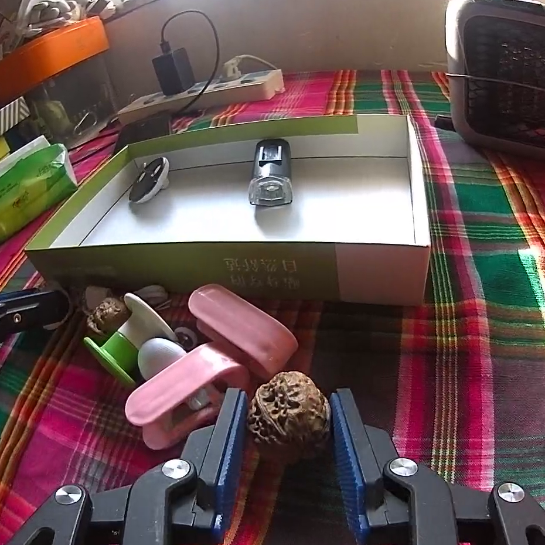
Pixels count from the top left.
Quick check: is the walnut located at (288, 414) narrow enough for fingers that open to 4.8 cm? (Y/N)
Answer:
Y
The box located at (334, 258) stays where it is. Does the walnut need to move up or down in the image to get there?
Answer:
up
